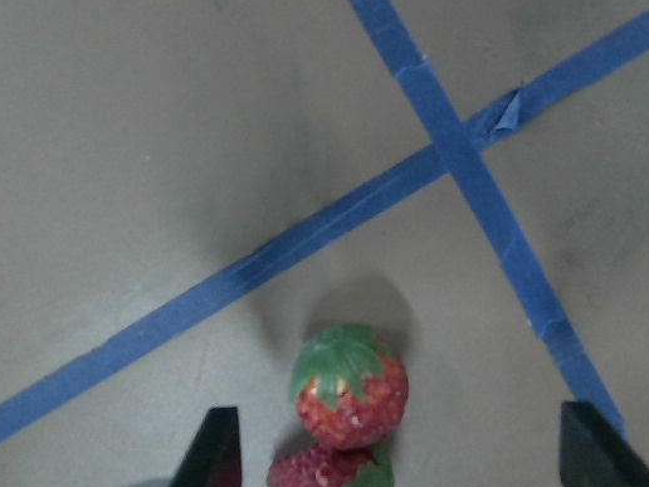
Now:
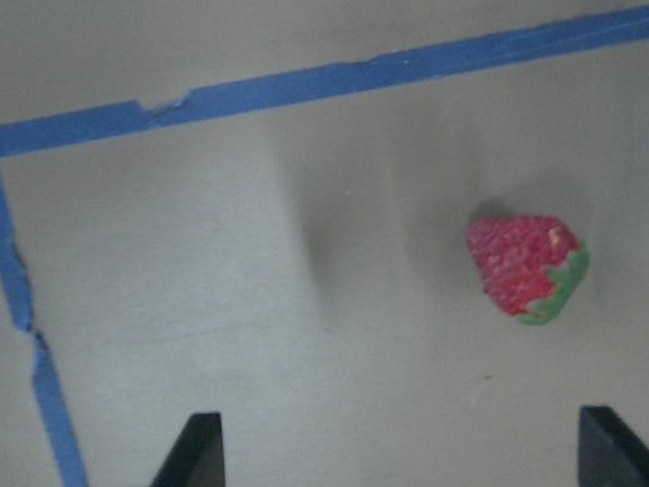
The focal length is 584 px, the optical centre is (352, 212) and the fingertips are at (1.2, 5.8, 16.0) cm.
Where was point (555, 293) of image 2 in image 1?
out of view
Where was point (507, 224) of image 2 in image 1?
[284, 473]
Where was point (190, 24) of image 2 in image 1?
out of view
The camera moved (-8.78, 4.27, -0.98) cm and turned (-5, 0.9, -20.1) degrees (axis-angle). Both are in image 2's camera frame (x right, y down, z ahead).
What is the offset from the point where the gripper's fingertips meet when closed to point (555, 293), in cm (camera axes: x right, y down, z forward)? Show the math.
Same point in image 1: out of view, so can't triangulate
Depth by eye: about 16.5 cm
Right of the camera = (x - centre x) * depth / focal length = (555 - 352) * 16.5 / 584 = 5.7 cm
Down from the camera = (y - centre y) * depth / focal length = (293 - 212) * 16.5 / 584 = 2.3 cm
From the fingertips = (right, down, depth) - fingertips = (5.7, 2.3, 16.5) - (1.2, 5.8, 16.0) = (4.5, -3.5, 0.5) cm
Is that point where the fingertips would close? no
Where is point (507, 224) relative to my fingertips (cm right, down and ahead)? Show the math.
Same point in image 1: (284, 473)
Lens distortion: small
Without the rotation = (284, 473) rotated by (5, -0.9, 20.1) degrees = (203, 377)
Parallax in x = 203 - 507 = -304 px
Pixels from centre = 203 - 352 = -149 px
Depth = (focal length * move right - pixels from centre * move ahead) / parallax = (584 * (-8.78) - (-149) * (-0.98)) / (-304) = (-5127.52 - 146.02) / (-304) = -5273.54 / (-304) = 17.3 cm
Right of the camera = (x - centre x) * depth / focal length = (507 - 352) * 17.3 / 584 = 4.6 cm
Down from the camera = (y - centre y) * depth / focal length = (224 - 212) * 17.3 / 584 = 0.4 cm
From the fingertips = (right, down, depth) - fingertips = (4.6, 0.4, 17.3) - (1.2, 5.8, 16.0) = (3.4, -5.4, 1.3) cm
Is that point where the fingertips would close? no
